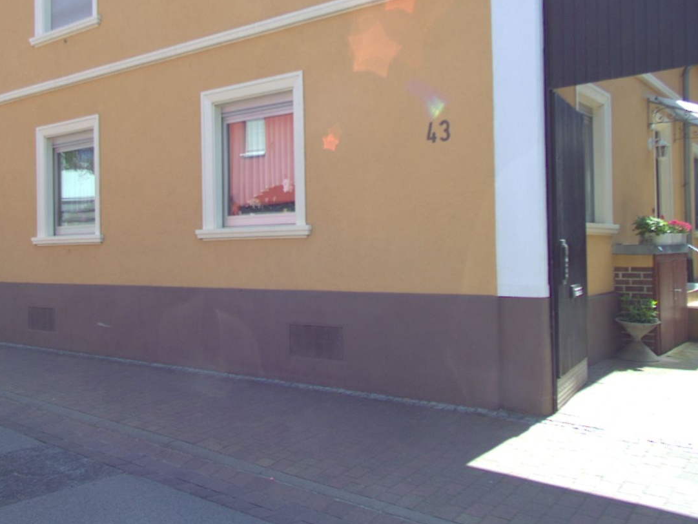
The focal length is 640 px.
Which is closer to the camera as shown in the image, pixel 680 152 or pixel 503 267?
pixel 503 267

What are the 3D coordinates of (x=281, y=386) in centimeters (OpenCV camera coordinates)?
(-75, 131, 706)

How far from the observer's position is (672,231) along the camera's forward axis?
11586mm

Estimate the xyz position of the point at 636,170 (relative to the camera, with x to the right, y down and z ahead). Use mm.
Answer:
(4091, -1287, 9740)

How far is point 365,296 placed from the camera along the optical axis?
6630mm

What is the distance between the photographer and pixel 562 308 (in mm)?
5851

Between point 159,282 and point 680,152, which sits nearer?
point 159,282

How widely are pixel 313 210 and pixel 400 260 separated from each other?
1153 mm

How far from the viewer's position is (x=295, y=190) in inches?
303

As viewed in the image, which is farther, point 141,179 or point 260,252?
point 141,179

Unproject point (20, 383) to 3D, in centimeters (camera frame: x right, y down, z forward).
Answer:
(-507, 184, 954)

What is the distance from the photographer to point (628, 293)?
866 cm

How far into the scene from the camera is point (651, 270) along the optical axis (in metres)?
8.66

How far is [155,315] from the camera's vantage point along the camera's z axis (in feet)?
26.7

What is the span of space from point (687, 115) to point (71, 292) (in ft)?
25.5

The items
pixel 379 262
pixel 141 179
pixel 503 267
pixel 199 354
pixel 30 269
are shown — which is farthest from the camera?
pixel 30 269

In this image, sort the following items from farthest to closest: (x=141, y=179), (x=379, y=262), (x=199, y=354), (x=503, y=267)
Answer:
1. (x=141, y=179)
2. (x=199, y=354)
3. (x=379, y=262)
4. (x=503, y=267)

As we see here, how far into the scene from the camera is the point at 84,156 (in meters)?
8.91

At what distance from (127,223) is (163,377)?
81.6 inches

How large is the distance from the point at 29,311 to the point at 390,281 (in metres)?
6.18

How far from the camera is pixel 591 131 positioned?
18.7 ft

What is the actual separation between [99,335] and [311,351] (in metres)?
3.53

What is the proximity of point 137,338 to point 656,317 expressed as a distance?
6.56 m
